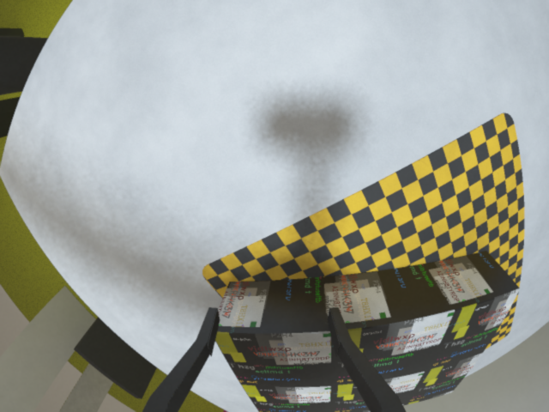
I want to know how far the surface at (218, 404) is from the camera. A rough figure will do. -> 14 inches.
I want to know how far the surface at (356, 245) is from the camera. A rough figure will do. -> 7 inches.
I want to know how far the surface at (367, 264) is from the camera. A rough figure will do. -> 7 inches.
